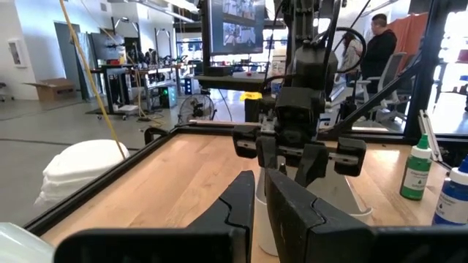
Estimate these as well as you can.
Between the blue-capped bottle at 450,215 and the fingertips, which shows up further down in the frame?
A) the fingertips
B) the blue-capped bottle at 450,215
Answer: B)
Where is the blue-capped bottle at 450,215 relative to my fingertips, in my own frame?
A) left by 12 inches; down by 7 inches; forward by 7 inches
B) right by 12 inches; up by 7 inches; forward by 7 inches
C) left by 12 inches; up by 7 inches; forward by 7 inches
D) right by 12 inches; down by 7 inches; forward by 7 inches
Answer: D)
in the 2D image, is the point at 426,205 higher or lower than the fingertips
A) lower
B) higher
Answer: A)
